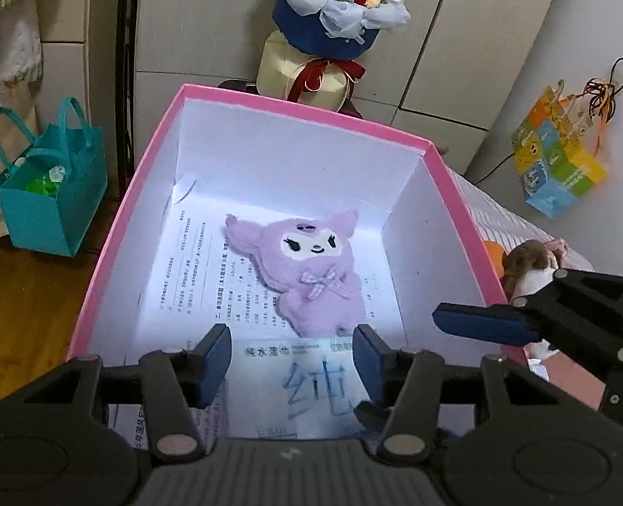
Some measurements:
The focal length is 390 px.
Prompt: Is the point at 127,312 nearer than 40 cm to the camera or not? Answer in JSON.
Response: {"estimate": true}

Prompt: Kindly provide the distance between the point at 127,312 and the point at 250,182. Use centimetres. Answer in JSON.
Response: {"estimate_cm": 16.4}

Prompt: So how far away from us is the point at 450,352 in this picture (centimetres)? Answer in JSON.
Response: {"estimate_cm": 23.3}

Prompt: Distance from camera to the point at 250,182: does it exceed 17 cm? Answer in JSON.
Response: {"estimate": true}

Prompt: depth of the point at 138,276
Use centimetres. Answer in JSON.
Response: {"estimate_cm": 22.0}

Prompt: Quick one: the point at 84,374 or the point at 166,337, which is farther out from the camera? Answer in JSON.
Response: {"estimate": "point at 166,337"}

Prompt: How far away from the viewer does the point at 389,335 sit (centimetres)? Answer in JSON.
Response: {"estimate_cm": 29.1}

